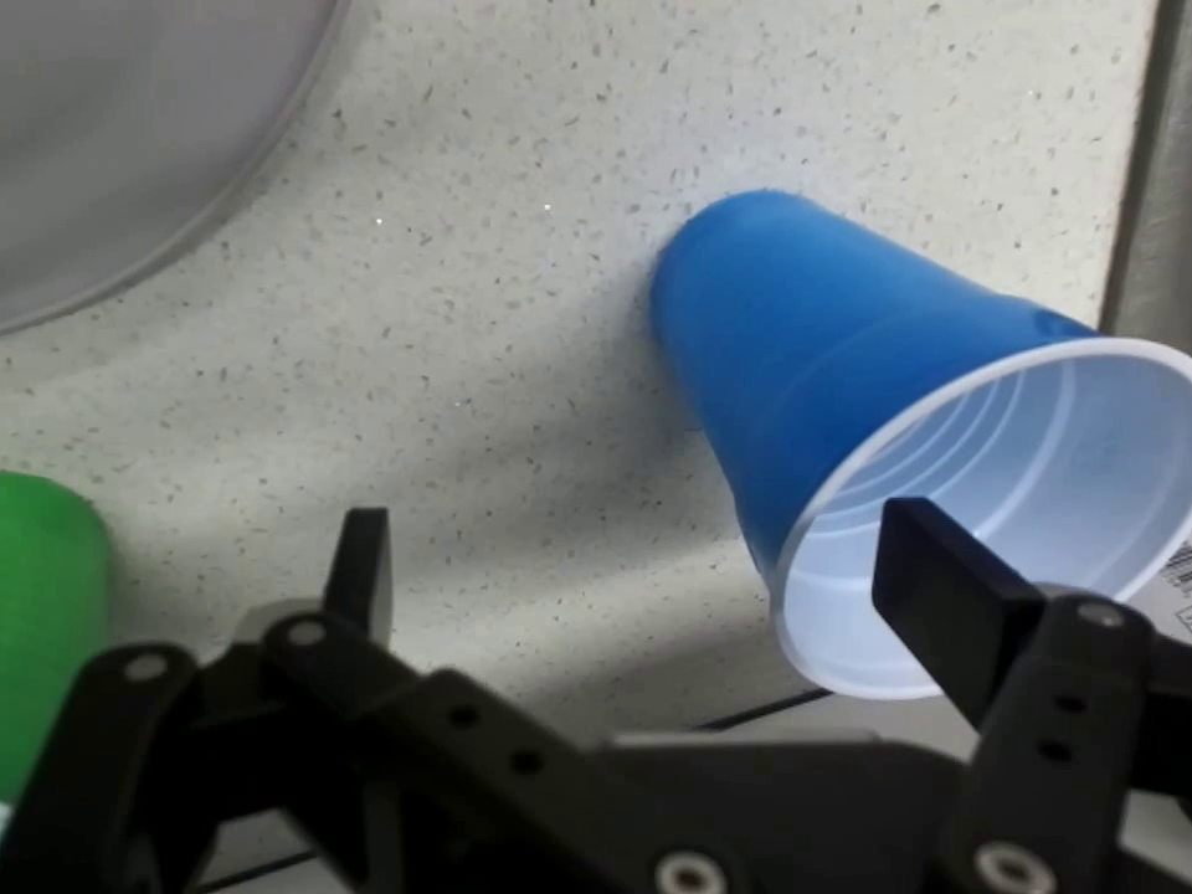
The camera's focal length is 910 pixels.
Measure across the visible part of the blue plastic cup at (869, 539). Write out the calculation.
Physical size ≈ 8.7 cm
Edges: (813, 679), (974, 283)
Size in pixels = √((974 − 813)² + (679 − 283)²) = 427 px
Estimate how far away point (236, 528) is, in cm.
29.3
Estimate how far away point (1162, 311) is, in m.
0.309
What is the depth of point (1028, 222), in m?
0.279
